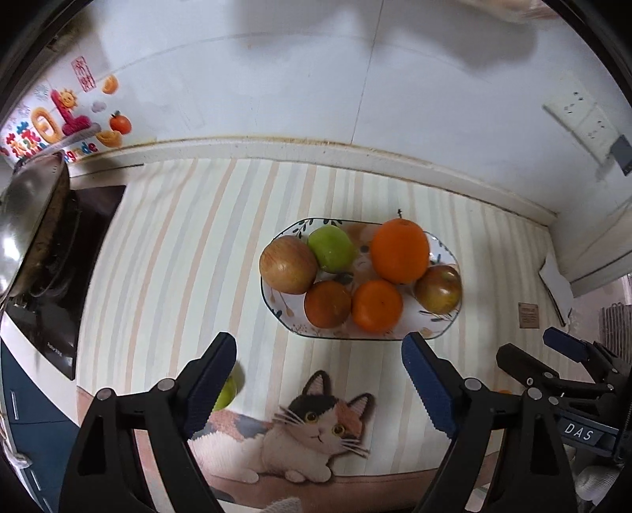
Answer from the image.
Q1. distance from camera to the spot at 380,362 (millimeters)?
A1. 288 millimeters

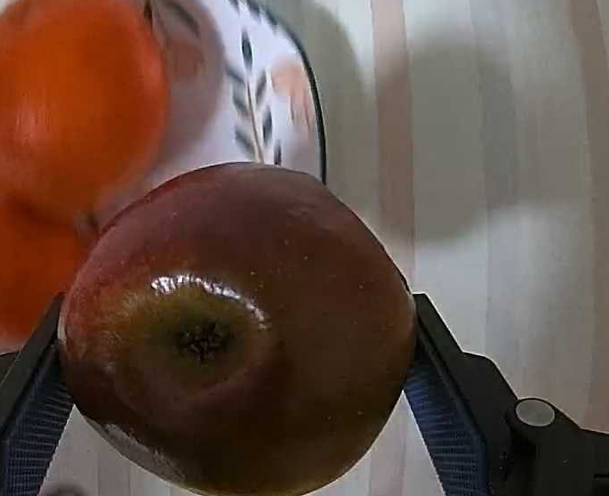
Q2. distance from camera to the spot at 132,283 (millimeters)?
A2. 77 millimeters

